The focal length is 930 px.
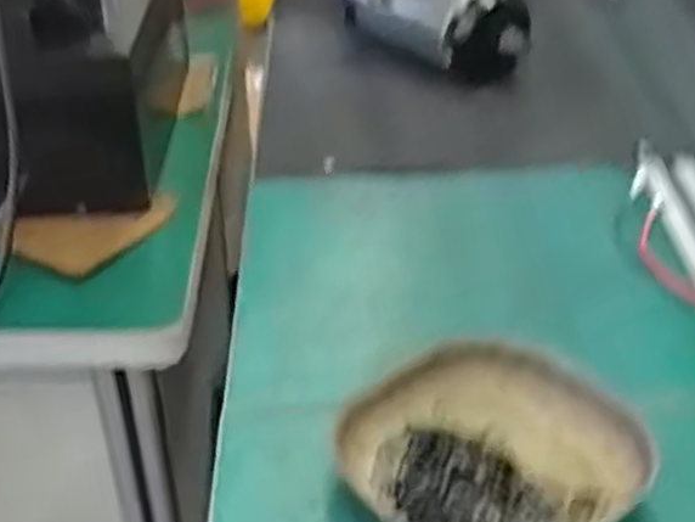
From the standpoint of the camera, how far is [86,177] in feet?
2.28

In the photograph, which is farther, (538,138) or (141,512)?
(538,138)

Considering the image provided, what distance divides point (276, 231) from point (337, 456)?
0.23 meters

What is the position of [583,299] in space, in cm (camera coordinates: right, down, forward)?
(14.7, 2.6, 62.5)

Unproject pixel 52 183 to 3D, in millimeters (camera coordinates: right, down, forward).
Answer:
(-223, -60, 690)

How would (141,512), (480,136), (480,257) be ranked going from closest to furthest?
(480,257)
(141,512)
(480,136)

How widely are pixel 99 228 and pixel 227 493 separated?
0.864 feet

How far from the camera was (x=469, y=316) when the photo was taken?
24.44 inches

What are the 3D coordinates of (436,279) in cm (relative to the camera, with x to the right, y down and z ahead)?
(5.8, 1.3, 65.0)

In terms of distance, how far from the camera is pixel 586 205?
0.70 metres

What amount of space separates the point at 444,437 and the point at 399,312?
120 mm

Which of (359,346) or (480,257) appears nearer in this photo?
(359,346)

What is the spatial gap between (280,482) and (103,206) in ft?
0.98

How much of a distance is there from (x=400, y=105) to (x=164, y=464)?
40.3 cm

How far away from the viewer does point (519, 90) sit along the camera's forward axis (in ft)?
2.95

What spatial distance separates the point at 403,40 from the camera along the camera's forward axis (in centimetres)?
87.3

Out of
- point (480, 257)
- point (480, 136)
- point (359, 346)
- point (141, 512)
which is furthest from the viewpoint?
point (480, 136)

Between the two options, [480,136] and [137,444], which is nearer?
[137,444]

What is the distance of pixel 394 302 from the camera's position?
627mm

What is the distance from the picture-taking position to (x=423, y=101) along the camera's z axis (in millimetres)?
909

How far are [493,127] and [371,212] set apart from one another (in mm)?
250

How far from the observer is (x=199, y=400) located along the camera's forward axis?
706 millimetres

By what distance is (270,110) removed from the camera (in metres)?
0.94
